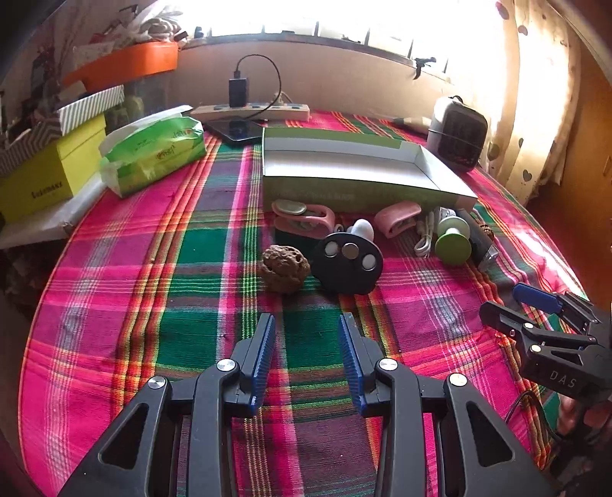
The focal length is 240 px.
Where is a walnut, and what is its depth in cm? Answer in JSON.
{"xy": [285, 268], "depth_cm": 13.2}
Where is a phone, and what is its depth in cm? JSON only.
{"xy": [237, 130], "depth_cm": 32.8}
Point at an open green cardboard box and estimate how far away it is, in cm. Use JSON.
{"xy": [344, 189], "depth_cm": 19.1}
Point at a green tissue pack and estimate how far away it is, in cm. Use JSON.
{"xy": [153, 153], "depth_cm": 21.1}
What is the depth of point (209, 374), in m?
0.070
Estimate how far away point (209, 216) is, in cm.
19.3
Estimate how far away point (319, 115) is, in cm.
49.3
